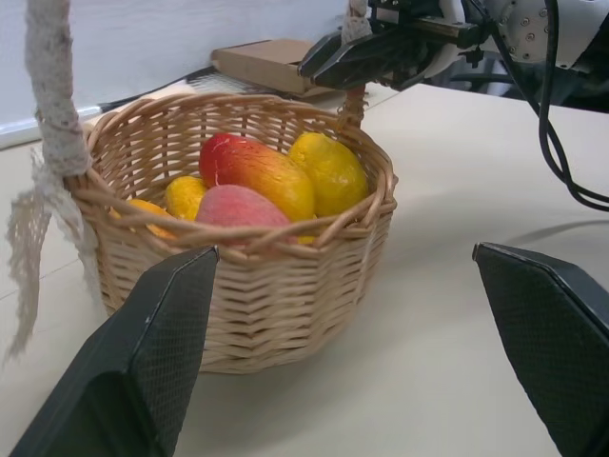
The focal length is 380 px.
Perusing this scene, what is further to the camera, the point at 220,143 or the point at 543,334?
the point at 220,143

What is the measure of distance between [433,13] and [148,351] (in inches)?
10.65

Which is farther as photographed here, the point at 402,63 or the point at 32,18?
the point at 402,63

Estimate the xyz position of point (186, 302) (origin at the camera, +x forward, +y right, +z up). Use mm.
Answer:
(77, -24, -15)

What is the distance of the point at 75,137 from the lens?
16.9 centimetres

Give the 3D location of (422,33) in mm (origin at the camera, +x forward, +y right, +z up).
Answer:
(246, 79, 130)

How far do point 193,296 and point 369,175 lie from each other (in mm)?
208

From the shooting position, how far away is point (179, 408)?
0.071 metres

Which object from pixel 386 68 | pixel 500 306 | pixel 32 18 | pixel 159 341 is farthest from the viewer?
pixel 386 68

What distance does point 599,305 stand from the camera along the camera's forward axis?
6.4cm

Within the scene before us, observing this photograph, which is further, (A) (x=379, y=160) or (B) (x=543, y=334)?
(A) (x=379, y=160)

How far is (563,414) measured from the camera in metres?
0.068

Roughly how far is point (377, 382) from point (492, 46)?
0.260m

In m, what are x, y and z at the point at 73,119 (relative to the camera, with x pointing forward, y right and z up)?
(0.165, -0.102, 0.049)

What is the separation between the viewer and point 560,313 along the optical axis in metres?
0.069

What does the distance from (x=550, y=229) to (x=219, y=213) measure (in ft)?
1.030

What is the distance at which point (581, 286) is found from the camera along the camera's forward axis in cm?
6.9

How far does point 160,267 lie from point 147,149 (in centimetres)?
24.5

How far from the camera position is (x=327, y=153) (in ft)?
0.897

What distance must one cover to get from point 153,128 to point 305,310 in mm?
193

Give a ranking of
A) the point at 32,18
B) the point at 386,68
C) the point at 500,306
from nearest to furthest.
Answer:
1. the point at 500,306
2. the point at 32,18
3. the point at 386,68

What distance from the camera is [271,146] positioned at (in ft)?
1.121

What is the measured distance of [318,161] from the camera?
0.271 meters
